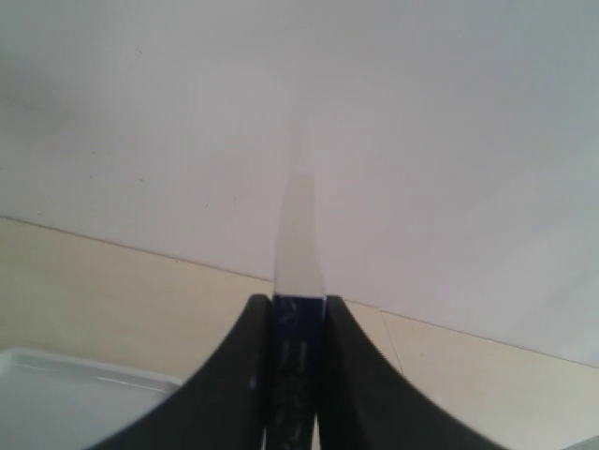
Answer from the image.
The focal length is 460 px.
<question>Between point (319, 359) and point (505, 247), which is further from where the shot was taken? Tell me briefly.</question>
<answer>Point (505, 247) sits farther back.</answer>
<question>What depth does the camera see point (478, 328) at? Tell me briefly.</question>
<answer>The depth is 0.852 meters.</answer>
<question>For this image, determine the depth of point (164, 237). Tell me briefly.</question>
<answer>0.547 meters.</answer>
<question>Tell me the distance from the camera to point (82, 266). Tell me briefly.</question>
<answer>Close to 0.498 meters.</answer>
<question>Can you estimate how far point (511, 96) is from point (478, 328)? Tell me briefly.</question>
<answer>Estimated: 0.515 meters.</answer>
<question>Of point (511, 96) and point (508, 171), which lies nearer to the camera? Tell me briefly.</question>
<answer>point (511, 96)</answer>
